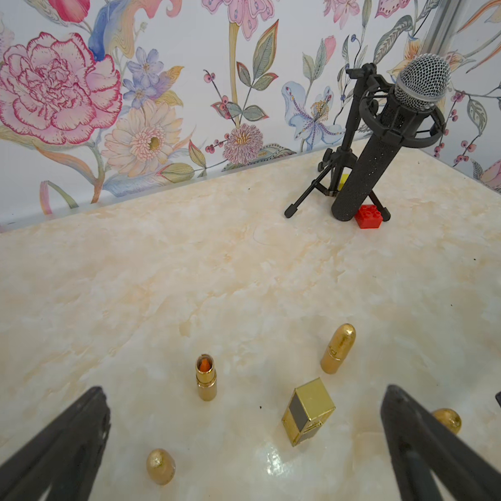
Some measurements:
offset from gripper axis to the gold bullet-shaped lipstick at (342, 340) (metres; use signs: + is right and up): +0.09, -0.10
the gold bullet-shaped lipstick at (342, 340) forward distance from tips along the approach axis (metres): 0.13
